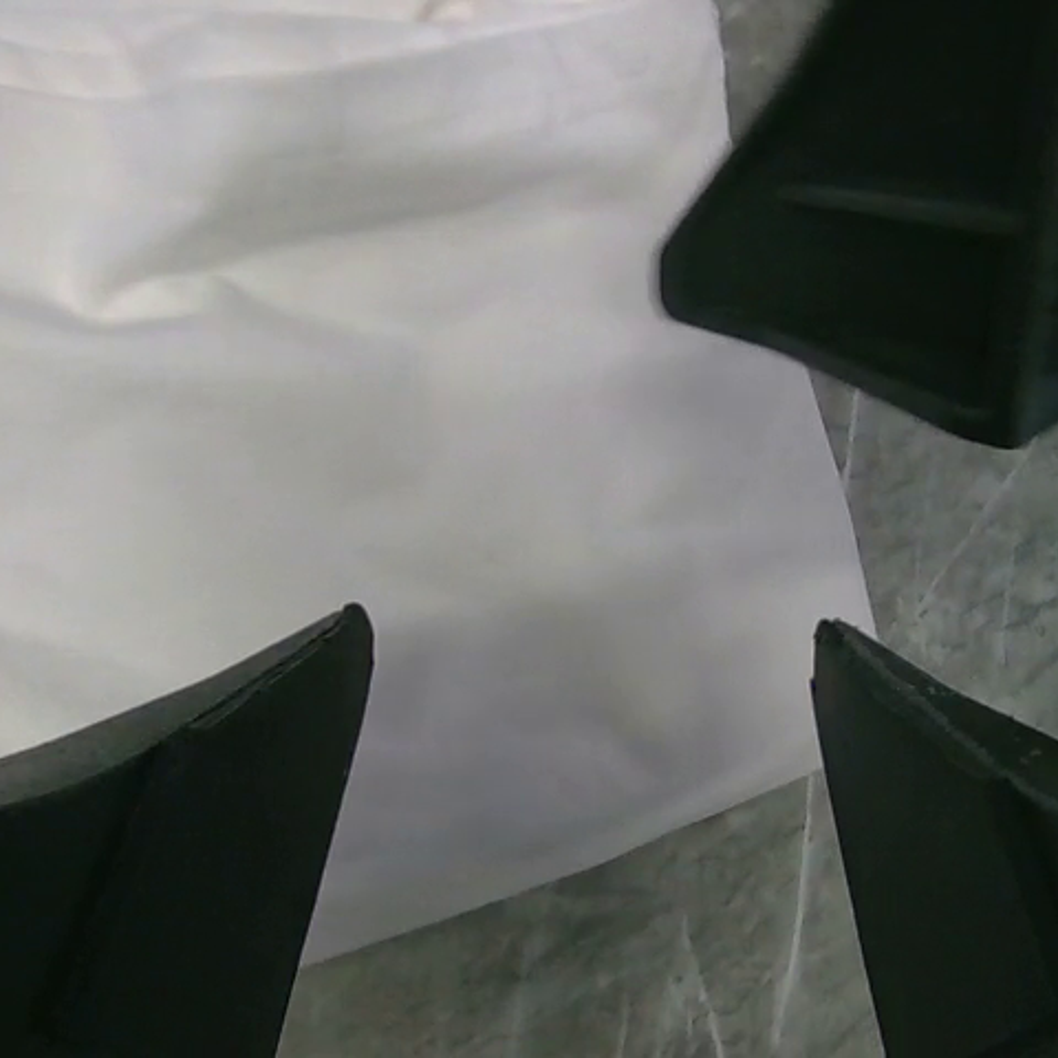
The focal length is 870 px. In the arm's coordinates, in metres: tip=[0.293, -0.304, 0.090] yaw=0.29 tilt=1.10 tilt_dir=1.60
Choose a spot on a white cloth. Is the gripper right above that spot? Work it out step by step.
White cloth: pixel (362, 444)
Spot straight below the gripper: (463, 647)
Offset right in the picture ≈ -0.028 m
Offset up in the picture ≈ 0.049 m
Picture right, in the arm's axes = (cos(yaw), sin(yaw)) = (cos(0.29), sin(0.29)) = (0.958, 0.286)
Picture up, in the arm's axes = (-sin(yaw), cos(yaw)) = (-0.286, 0.958)
Move = offset right × picture right + offset up × picture up = -0.028 × (0.958, 0.286) + 0.049 × (-0.286, 0.958) = (-0.041, 0.039) m
Goal = tip + move = (0.293, -0.304) + (-0.041, 0.039) = (0.252, -0.265) m
Distance to move = √((-0.041)² + 0.039²) = 0.057 m
Lined up (within 0.02 m)? 0.057 ≥ 0.02, so no
